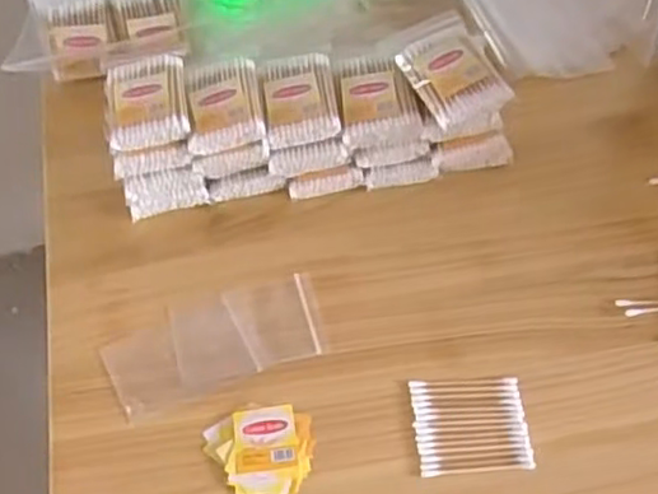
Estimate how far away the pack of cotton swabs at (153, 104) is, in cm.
58.4
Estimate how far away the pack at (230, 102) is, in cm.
58.8
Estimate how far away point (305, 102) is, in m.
0.58
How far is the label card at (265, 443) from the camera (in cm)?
52.0
